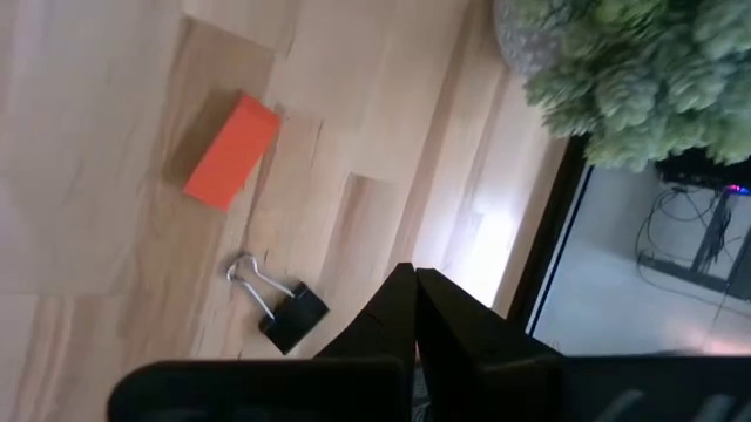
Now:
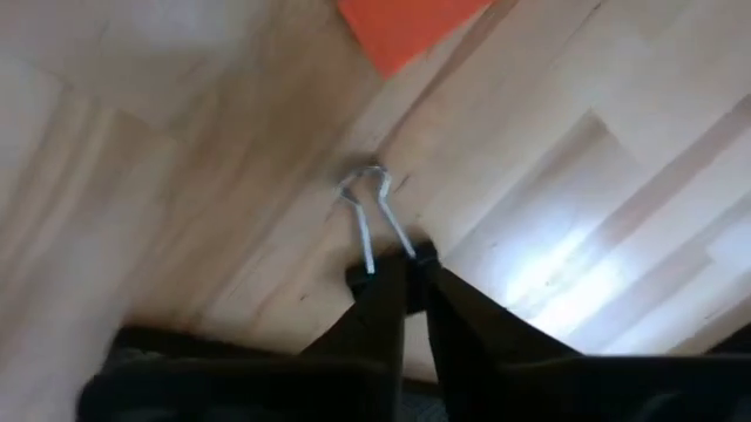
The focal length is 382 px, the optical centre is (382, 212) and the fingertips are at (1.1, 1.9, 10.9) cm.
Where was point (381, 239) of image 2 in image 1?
[271, 296]
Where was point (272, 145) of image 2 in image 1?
[179, 271]
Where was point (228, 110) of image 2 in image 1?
[145, 264]
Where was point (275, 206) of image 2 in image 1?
[195, 305]
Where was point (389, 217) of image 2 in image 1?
[268, 281]
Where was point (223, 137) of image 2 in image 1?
[148, 280]
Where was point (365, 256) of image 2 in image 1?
[265, 310]
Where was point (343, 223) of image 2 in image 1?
[241, 296]
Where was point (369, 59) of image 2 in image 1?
[211, 205]
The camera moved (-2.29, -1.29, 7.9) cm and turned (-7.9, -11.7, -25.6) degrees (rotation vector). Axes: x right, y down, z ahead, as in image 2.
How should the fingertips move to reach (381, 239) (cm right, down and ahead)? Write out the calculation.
In image 1: (271, 296)
Lens distortion: small
Corrected for the turn = (271, 296) rotated by (7.9, 11.7, 25.6) degrees = (338, 205)
Parallax in x = 338 - 381 = -43 px
Pixels from centre = 338 - 382 = -44 px
Depth = (focal length * move right - pixels from centre * move ahead) / parallax = (382 * (-2.29) - (-44) * 7.9) / (-43) = (-874.78 - (-347.6)) / (-43) = -527.18 / (-43) = 12.3 cm
Right of the camera = (x - centre x) * depth / focal length = (381 - 382) * 12.3 / 382 = 0.0 cm
Down from the camera = (y - centre y) * depth / focal length = (239 - 212) * 12.3 / 382 = 0.9 cm
From the fingertips = (right, down, depth) - fingertips = (0.0, 0.9, 12.3) - (1.1, 1.9, 10.9) = (-1.1, -1.0, 1.4) cm
Between the fingers? no
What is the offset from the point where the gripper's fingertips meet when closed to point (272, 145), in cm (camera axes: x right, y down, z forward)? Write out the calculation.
In image 1: (179, 271)
Lens distortion: small
Corrected for the turn = (179, 271) rotated by (7.9, 11.7, 25.6) degrees = (274, 147)
Parallax in x = 274 - 272 = 2 px, too small to triangulate
Depth: about 9.7 cm
Right of the camera = (x - centre x) * depth / focal length = (272 - 382) * 9.7 / 382 = -2.8 cm
Down from the camera = (y - centre y) * depth / focal length = (145 - 212) * 9.7 / 382 = -1.7 cm
From the fingertips = (right, down, depth) - fingertips = (-2.8, -1.7, 9.7) - (1.1, 1.9, 10.9) = (-3.9, -3.6, -1.2) cm
Between the fingers? no
